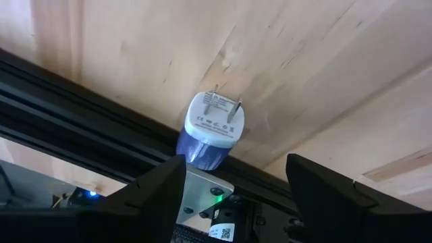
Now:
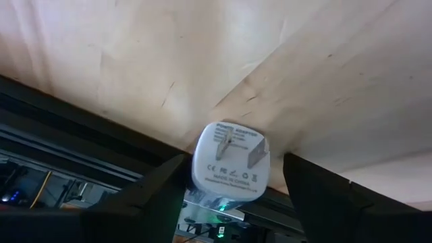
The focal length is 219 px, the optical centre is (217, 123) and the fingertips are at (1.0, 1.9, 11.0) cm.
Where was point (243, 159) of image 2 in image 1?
[224, 117]
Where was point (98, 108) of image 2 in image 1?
[113, 93]
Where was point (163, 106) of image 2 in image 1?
[164, 85]
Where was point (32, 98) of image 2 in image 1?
[65, 87]
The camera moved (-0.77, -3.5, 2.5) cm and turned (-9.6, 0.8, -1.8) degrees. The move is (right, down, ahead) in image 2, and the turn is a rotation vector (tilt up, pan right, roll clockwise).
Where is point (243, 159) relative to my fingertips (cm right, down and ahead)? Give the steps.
Match in image 1: (224, 117)
Lens distortion: small
Without the rotation = (224, 117) rotated by (9.6, -0.8, 1.8) degrees = (222, 80)
Parallax in y = 80 − 159 = -79 px
Pixels from centre = 80 − 123 = -43 px
Depth = (focal length × move down − pixels from centre × move ahead) ÷ parallax = (219 × (-3.5) − (-43) × 2.5) ÷ (-79) = (-766.5 − (-107.5)) ÷ (-79) = -659 ÷ (-79) = 8.3 cm
Right of the camera = (x − centre x) × depth ÷ focal length = (243 − 217) × 8.3 ÷ 219 = 1.0 cm
Down from the camera = (y − centre y) × depth ÷ focal length = (159 − 123) × 8.3 ÷ 219 = 1.4 cm
From the fingertips = (right, down, depth) − fingertips = (1.0, 1.4, 8.3) − (1.0, 1.9, 11.0) = (0.0, -0.5, -2.7) cm
Between the fingers? maybe
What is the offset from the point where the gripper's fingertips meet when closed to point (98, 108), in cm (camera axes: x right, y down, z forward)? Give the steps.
Match in image 1: (113, 93)
Lens distortion: small
Without the rotation = (113, 93) rotated by (9.6, -0.8, 1.8) degrees = (107, 50)
Parallax in y = 50 − 108 = -58 px
Pixels from centre = 50 − 123 = -73 px
Depth = (focal length × move down − pixels from centre × move ahead) ÷ parallax = (219 × (-3.5) − (-73) × 2.5) ÷ (-58) = (-766.5 − (-182.5)) ÷ (-58) = -584 ÷ (-58) = 10.1 cm
Right of the camera = (x − centre x) × depth ÷ focal length = (98 − 217) × 10.1 ÷ 219 = -5.5 cm
Down from the camera = (y − centre y) × depth ÷ focal length = (108 − 123) × 10.1 ÷ 219 = -0.7 cm
From the fingertips = (right, down, depth) − fingertips = (-5.5, -0.7, 10.1) − (1.0, 1.9, 11.0) = (-6.5, -2.6, -0.9) cm
Between the fingers? no
